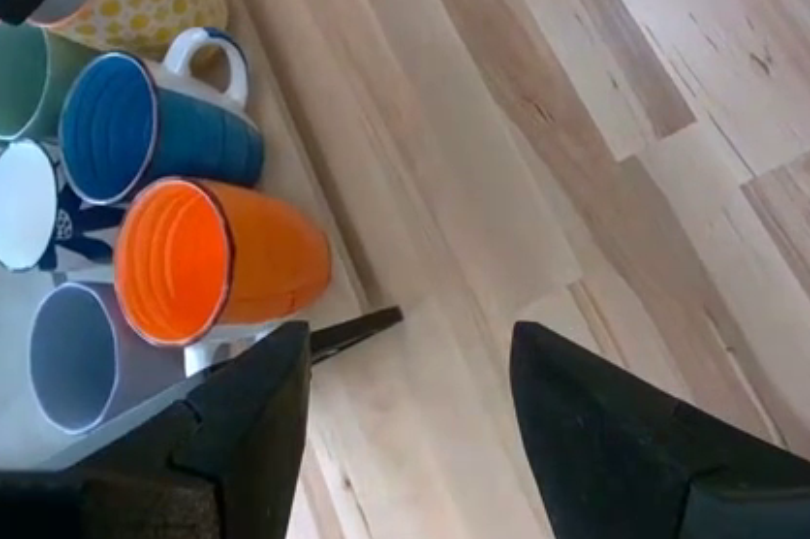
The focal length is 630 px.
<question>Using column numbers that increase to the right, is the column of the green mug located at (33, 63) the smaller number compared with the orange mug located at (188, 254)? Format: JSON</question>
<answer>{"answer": "yes"}</answer>
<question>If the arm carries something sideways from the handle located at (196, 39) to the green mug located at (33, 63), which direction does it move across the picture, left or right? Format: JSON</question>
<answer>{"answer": "left"}</answer>
